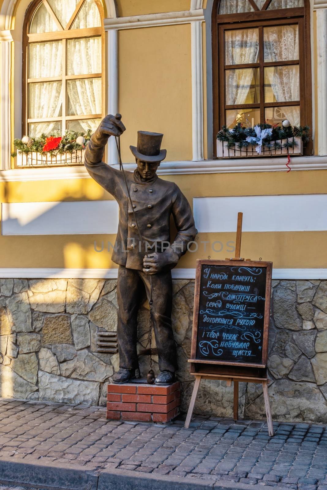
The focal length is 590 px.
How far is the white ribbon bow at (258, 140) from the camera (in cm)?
569.1
